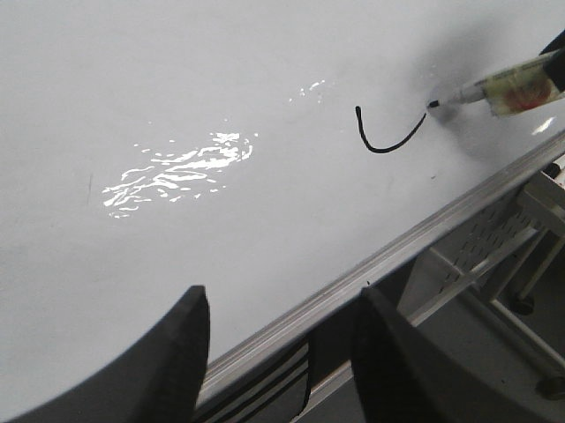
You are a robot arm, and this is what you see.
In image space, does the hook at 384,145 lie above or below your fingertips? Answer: above
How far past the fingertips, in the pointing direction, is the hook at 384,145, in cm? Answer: 20.9 centimeters
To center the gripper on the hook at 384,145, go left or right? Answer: right
